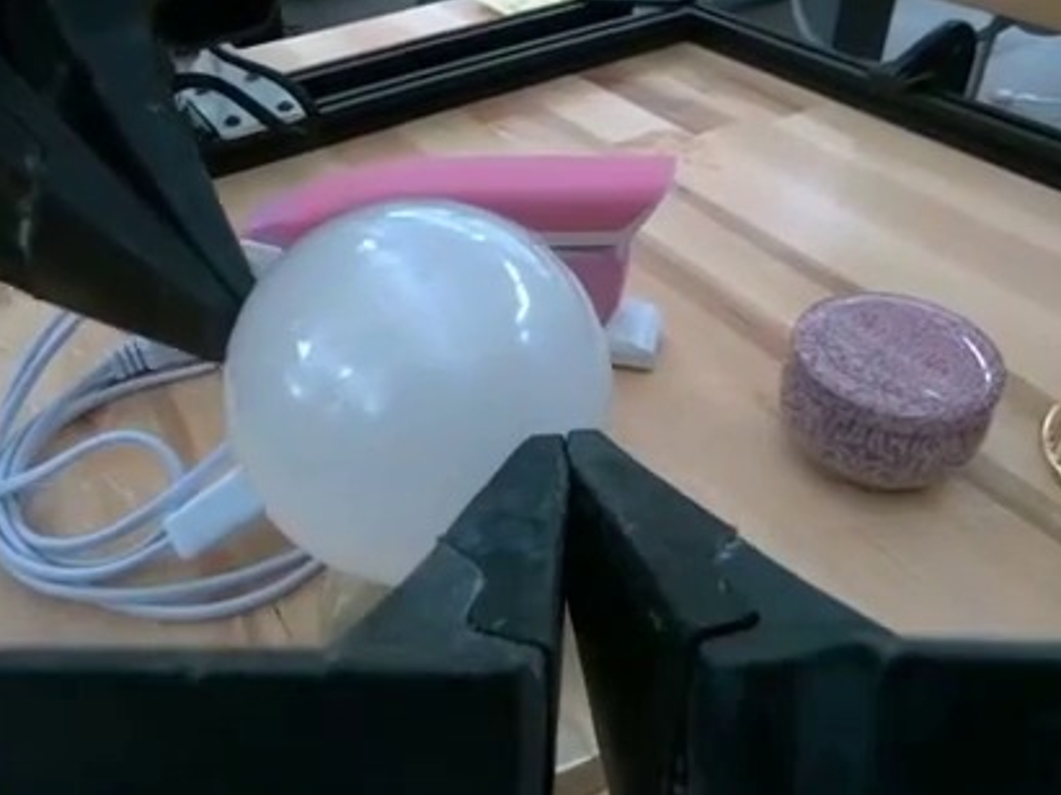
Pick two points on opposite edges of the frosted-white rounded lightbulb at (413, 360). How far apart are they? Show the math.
Physical size ≈ 6.2 cm
Opposite edges: (250, 486), (551, 256)
Size in pixels = √((551 − 250)² + (486 − 256)²) = 379 px
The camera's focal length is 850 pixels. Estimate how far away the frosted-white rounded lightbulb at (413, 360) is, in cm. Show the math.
Distance from the camera = focal length × physical size ÷ size in pixels = 850 × 6.2 ÷ 379 = 13.9 cm
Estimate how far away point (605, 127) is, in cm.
45.6
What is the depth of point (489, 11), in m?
0.597
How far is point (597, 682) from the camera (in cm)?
8.6
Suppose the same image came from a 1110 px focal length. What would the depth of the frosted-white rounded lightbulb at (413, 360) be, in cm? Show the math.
Distance from the camera = focal length × physical size ÷ size in pixels = 1110 × 6.2 ÷ 379 = 18.2 cm
